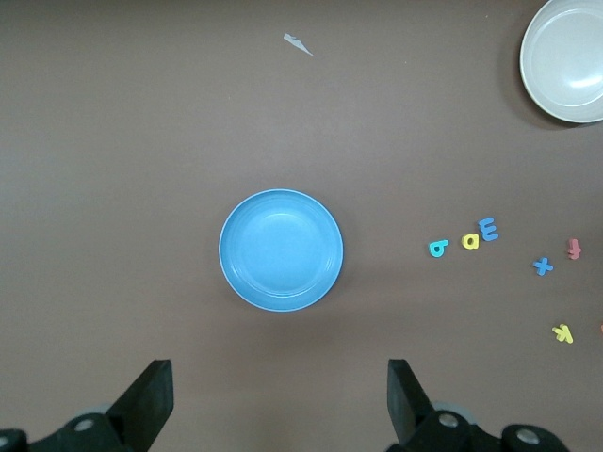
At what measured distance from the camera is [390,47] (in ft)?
1.86

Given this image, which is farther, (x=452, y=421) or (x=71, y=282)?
(x=71, y=282)

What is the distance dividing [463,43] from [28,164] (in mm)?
730

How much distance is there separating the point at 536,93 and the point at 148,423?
657mm

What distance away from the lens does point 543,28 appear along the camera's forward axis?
552 millimetres

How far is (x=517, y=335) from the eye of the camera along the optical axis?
607mm

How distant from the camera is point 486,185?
23.00 inches

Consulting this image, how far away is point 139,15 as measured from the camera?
0.57 metres

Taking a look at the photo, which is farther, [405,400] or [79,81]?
[79,81]

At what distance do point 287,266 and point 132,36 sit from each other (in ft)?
1.46

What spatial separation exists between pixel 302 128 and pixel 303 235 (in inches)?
6.78

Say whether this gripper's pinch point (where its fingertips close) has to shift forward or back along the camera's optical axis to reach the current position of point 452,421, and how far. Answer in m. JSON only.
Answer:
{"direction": "back", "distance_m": 0.062}

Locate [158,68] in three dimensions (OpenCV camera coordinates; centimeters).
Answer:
(-23.3, -25.9, 58.1)

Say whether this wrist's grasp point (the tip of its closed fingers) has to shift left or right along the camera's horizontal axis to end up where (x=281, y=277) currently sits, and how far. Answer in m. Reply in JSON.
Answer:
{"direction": "left", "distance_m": 0.028}

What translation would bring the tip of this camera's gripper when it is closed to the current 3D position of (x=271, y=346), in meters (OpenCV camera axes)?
(-0.045, 0.135, 0.456)

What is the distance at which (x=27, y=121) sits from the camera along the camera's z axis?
595mm

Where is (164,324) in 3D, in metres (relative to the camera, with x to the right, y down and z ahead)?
(-0.239, 0.161, 0.622)

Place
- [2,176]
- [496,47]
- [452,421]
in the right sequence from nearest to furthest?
1. [452,421]
2. [496,47]
3. [2,176]

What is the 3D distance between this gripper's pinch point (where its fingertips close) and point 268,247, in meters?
0.44

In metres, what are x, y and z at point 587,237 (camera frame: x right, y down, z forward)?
(0.460, 0.012, 0.588)

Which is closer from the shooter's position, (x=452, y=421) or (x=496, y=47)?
(x=452, y=421)

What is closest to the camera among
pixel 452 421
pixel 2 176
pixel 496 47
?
pixel 452 421

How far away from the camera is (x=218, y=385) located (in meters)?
0.63

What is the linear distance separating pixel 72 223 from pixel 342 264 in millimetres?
459

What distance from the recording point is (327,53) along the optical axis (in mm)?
572

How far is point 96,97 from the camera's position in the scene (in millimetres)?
588

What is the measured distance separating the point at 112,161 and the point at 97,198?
0.07m
